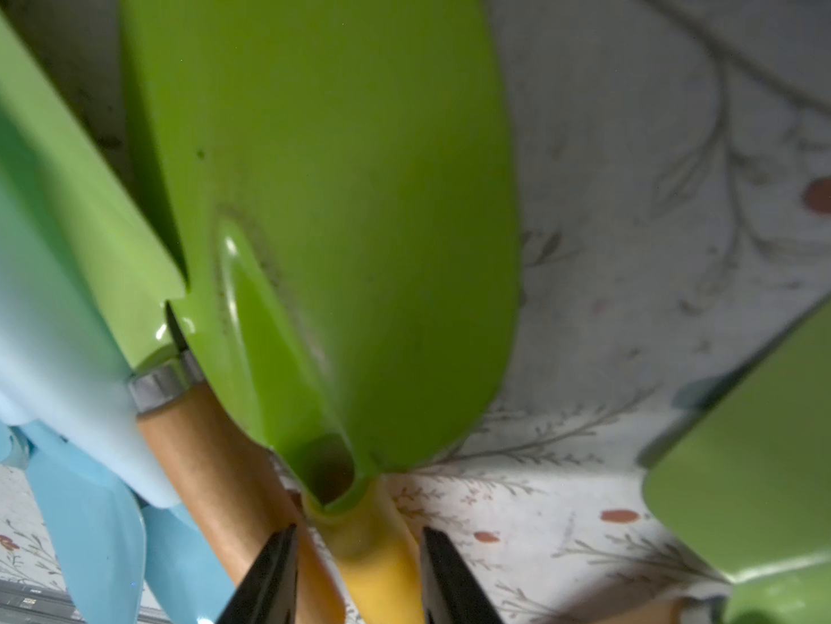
Operator: Depth to the wooden handle near (223,472), please. Measure in centimetres. Number only.
Robot: 8.5
Operator: lateral delta fingertips to the wooden handle near (223,472)
Measure in centimetres.
Robot: 3.1 to the left
